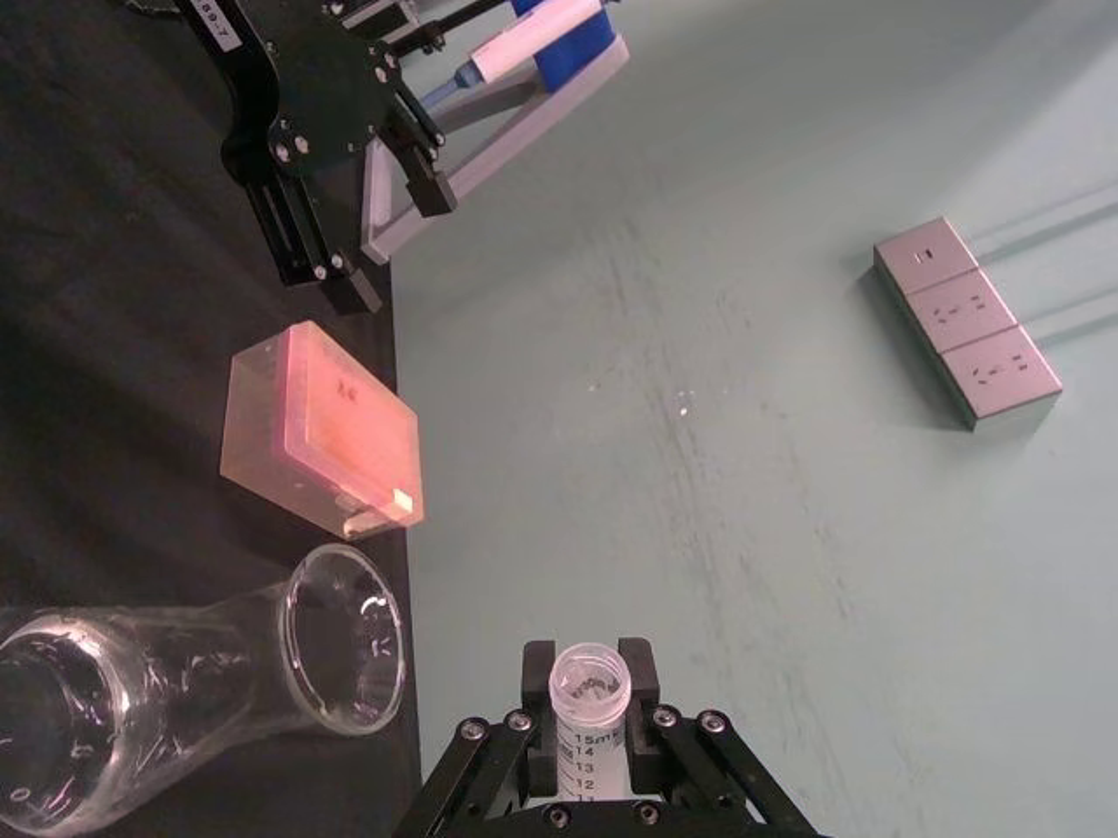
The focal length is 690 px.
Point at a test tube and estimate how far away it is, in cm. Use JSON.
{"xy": [591, 681], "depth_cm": 14.5}
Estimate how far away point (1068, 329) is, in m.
0.748
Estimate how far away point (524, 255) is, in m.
1.090
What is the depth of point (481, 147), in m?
0.588
